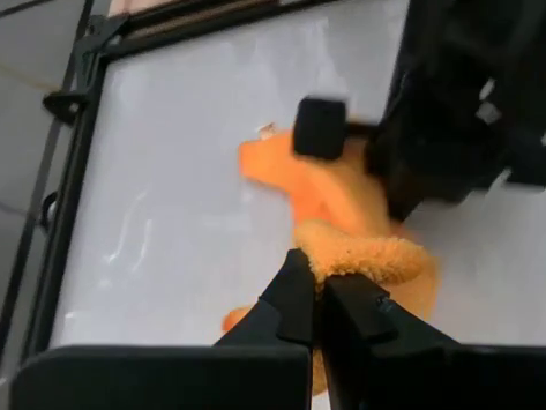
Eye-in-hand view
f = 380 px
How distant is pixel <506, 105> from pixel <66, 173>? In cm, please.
~48.8cm.

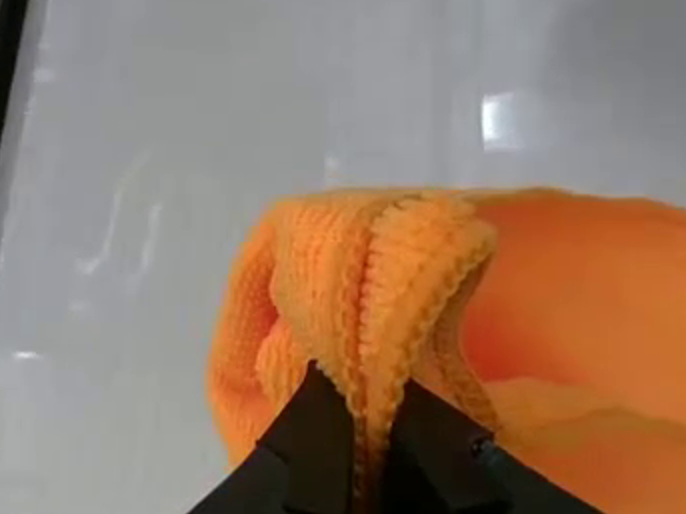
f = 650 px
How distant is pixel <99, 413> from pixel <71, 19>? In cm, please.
~23.4cm.

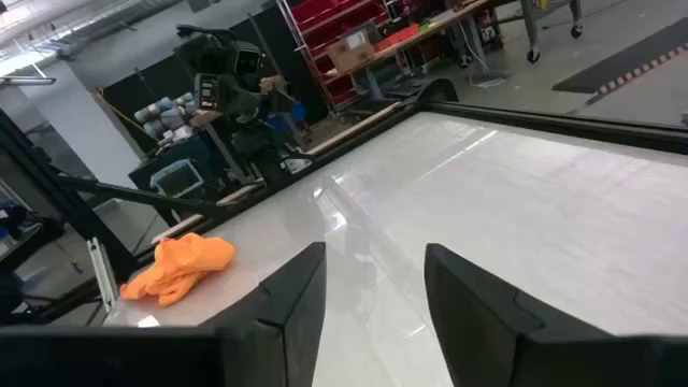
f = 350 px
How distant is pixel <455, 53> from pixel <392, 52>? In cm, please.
~138.9cm.

